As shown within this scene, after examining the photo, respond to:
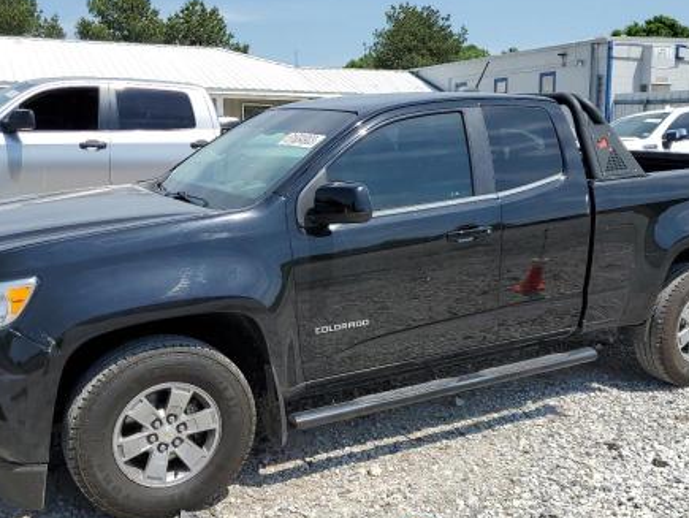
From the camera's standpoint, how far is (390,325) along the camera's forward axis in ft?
12.7

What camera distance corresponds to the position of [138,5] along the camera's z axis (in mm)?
45268

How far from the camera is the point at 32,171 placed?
322 inches

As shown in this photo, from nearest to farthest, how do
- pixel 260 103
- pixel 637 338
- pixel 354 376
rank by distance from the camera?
pixel 354 376
pixel 637 338
pixel 260 103

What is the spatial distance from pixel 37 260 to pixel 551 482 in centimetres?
255

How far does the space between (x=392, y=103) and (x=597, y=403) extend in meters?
2.26

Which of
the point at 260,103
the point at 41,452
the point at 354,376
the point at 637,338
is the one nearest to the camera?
the point at 41,452

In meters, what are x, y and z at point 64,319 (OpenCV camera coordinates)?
(-1.10, 0.24, 3.17)

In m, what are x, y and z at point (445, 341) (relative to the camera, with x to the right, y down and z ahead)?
(0.52, 0.42, 4.08)

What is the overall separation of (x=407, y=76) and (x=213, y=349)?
3173cm

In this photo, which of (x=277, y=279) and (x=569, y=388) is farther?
(x=569, y=388)

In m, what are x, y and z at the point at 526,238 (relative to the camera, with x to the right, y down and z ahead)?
(0.96, -0.11, 4.21)

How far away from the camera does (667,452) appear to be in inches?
164

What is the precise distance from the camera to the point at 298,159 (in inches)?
151

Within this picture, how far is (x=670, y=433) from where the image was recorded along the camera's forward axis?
173 inches

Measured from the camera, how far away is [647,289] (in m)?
4.70

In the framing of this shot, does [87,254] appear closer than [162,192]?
Yes

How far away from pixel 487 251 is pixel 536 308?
504mm

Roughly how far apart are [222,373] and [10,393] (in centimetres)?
83

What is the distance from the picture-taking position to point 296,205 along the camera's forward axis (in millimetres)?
3664

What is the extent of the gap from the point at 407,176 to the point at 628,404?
209 centimetres

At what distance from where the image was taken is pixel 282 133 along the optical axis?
4.28m

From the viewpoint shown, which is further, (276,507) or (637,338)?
(637,338)
